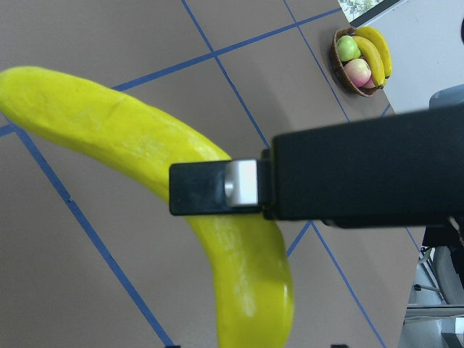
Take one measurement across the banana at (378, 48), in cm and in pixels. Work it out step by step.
Real span ≈ 15.9 cm
Edge pixels: (363, 27), (392, 67)
Span in the image = sqrt((392 - 363)^2 + (67 - 27)^2) = 49 px
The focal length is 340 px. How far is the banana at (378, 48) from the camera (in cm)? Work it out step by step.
Distance = focal length * real span / span in the image = 340 * 15.9 / 49 = 110.3 cm
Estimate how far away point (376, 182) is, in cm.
9.3
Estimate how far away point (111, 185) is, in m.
0.444
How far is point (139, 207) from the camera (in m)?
0.462
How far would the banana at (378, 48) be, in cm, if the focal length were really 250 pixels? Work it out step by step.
Distance = focal length * real span / span in the image = 250 * 15.9 / 49 = 81.1 cm
